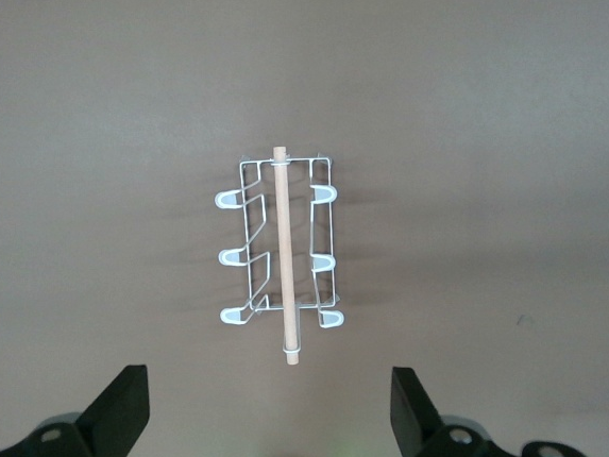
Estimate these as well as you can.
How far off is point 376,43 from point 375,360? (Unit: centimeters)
49 cm
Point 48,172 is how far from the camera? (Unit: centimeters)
61 cm
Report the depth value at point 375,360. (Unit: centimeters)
67 cm
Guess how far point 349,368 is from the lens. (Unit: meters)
0.67 m
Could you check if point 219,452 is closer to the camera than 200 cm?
yep
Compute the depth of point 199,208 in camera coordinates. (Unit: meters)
0.63 m
